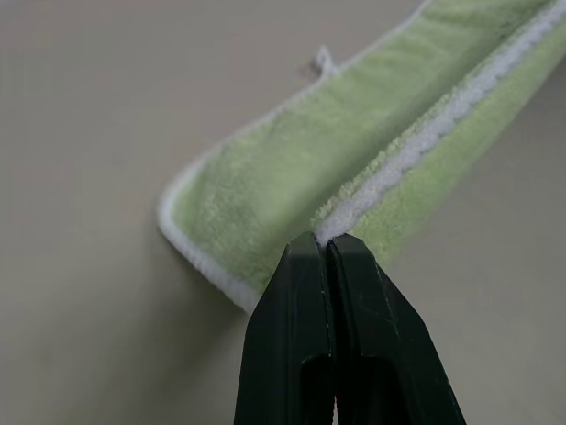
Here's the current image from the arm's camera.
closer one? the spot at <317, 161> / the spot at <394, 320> spot at <394, 320>
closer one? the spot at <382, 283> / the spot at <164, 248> spot at <382, 283>
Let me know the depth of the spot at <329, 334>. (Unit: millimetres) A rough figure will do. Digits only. 61
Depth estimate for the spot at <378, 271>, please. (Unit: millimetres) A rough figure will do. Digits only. 73
